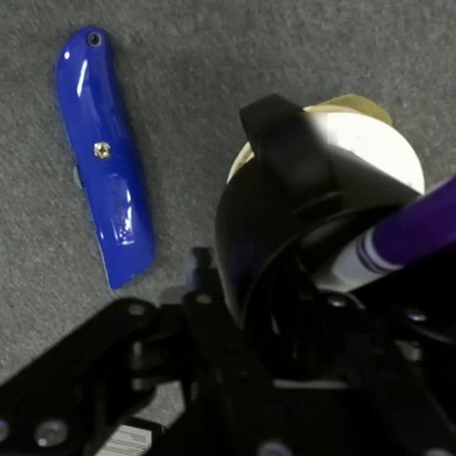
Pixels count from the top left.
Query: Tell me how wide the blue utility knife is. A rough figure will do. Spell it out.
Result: Three centimetres.
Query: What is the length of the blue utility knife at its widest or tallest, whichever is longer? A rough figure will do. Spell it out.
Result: Fourteen centimetres.
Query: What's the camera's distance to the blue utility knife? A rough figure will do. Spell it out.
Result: Twenty-five centimetres.
